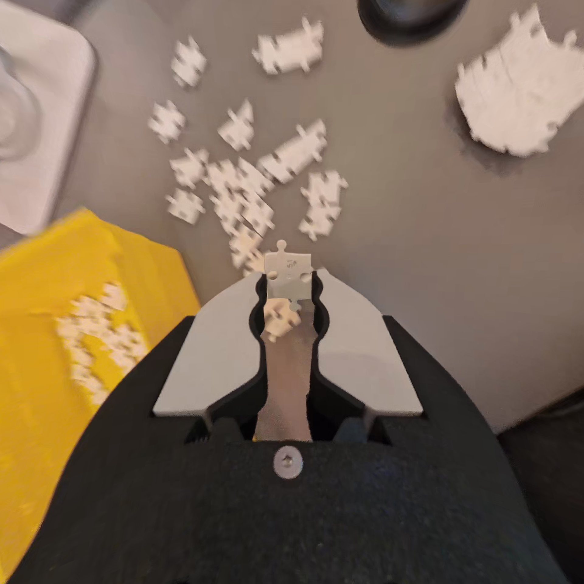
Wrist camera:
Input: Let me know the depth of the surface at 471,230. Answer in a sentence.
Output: The surface at 471,230 sits about 214 mm away.
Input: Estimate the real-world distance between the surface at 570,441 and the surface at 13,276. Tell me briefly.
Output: Best guess: 482 mm.
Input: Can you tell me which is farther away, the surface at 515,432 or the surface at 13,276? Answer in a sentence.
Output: The farther one is the surface at 515,432.
